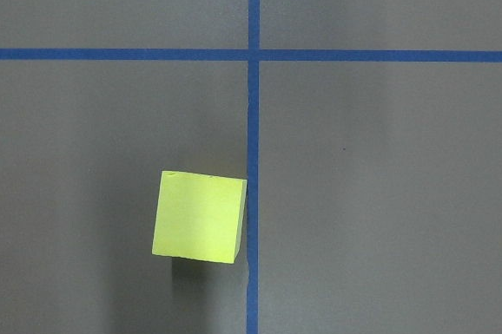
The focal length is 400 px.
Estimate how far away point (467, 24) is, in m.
0.36
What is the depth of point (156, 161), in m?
0.35
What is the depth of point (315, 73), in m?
0.36
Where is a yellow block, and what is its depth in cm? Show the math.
Location: (199, 217)
Edge pixels: (194, 260), (205, 174)
Size in the image = √((205 − 194)² + (260 − 174)²) = 87 px
Physical size ≈ 6.3 cm
Distance from the camera = focal length × physical size ÷ size in the image = 400 × 6.3 ÷ 87 = 29.0 cm
